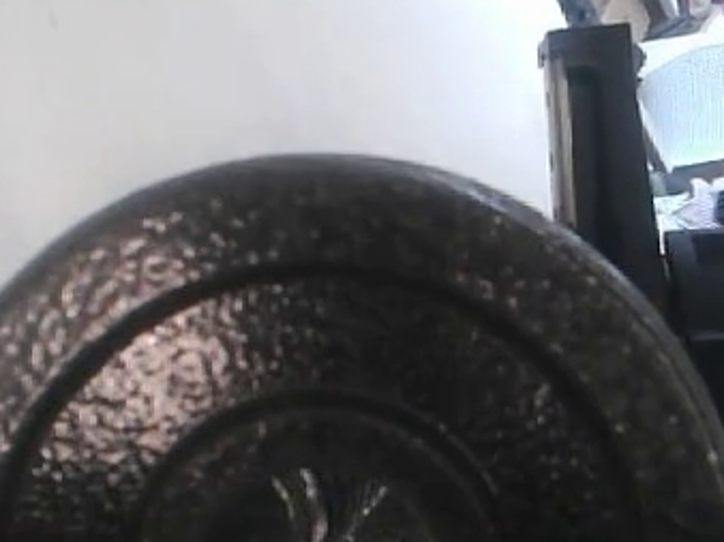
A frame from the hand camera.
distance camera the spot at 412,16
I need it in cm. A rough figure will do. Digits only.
51
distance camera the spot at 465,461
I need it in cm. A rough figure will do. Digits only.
11
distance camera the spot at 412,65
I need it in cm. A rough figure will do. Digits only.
50
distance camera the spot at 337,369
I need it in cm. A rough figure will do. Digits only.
11
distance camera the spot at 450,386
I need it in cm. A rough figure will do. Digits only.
11
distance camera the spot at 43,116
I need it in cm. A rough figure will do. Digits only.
29
